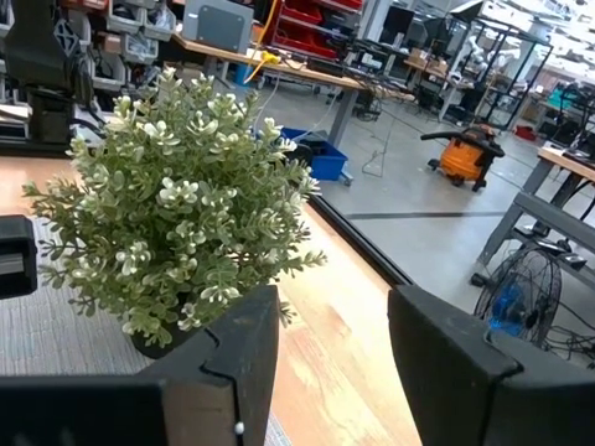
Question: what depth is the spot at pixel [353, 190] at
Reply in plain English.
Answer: The depth is 10.1 ft.

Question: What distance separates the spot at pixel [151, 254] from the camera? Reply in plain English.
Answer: It's roughly 0.8 ft from the lens.

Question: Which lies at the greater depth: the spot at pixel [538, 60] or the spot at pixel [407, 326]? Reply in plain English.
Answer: I think the spot at pixel [538, 60].

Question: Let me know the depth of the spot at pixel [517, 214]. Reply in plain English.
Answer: The spot at pixel [517, 214] sits about 8.5 ft away.

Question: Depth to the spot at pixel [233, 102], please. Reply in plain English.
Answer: The camera is 0.8 ft from the spot at pixel [233, 102].

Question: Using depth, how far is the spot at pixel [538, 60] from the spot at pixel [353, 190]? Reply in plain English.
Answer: It comes to 11.3 ft.

